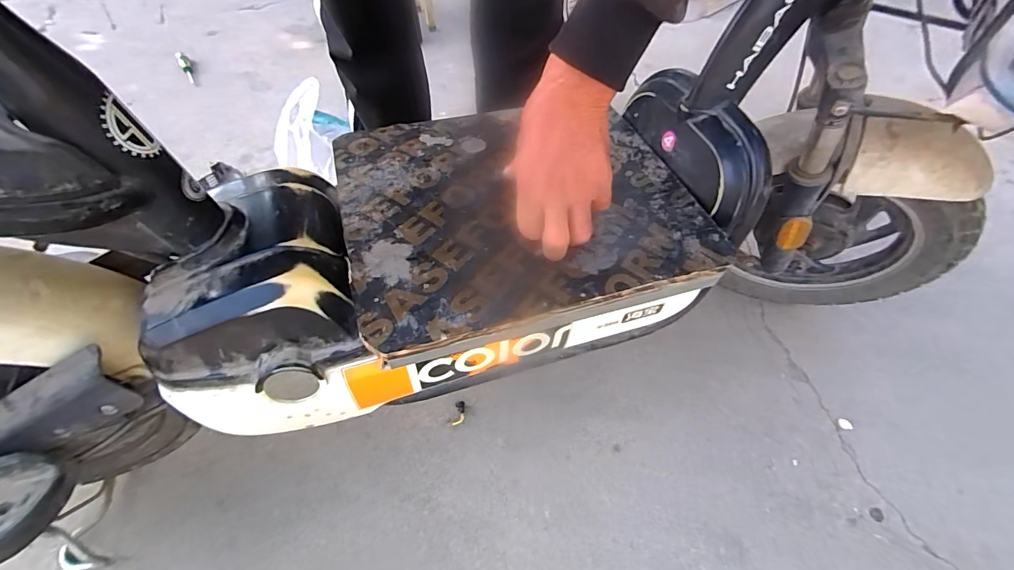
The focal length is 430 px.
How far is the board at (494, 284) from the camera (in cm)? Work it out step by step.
Edge pixels: (355, 313), (733, 245)
True size: about 39.4 cm
Apparent size = sqrt((733 - 355)^2 + (313 - 245)^2) = 384 px
Distance = focal length * true size / apparent size = 430 * 39.4 / 384 = 44.1 cm
